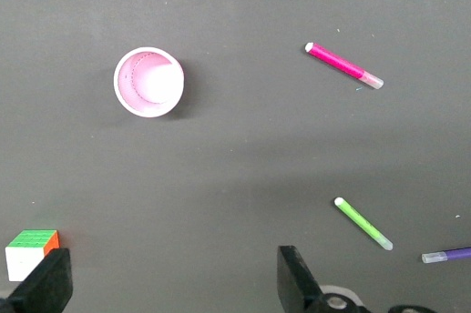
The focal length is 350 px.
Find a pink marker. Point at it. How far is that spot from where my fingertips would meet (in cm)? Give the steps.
Where the fingertips would meet: pixel (175, 270), depth ≈ 16.4 cm
Pink marker: pixel (315, 50), depth ≈ 52.9 cm
Forward = object depth − fingertip depth = 52.9 − 16.4 = 36.5 cm
Right of the fingertips ≈ 18.8 cm
Down from the fingertips ≈ -19.2 cm
Total distance = √(forward² + right² + down²) = √(36.5² + 18.8² + (-19.2)²) = 45.3 cm
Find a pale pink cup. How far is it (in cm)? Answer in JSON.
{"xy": [149, 78], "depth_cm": 54.9}
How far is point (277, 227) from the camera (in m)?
0.604
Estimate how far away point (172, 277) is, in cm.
62.7
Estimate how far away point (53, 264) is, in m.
0.135
